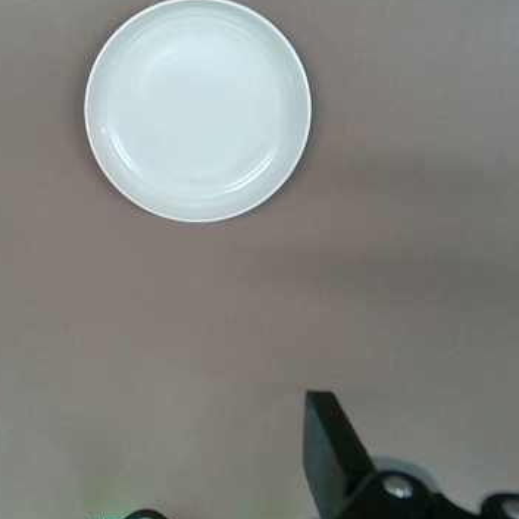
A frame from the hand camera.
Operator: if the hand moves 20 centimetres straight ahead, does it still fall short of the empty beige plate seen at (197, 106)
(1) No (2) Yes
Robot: 2
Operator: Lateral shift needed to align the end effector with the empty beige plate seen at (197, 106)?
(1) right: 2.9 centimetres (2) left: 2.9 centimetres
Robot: 1
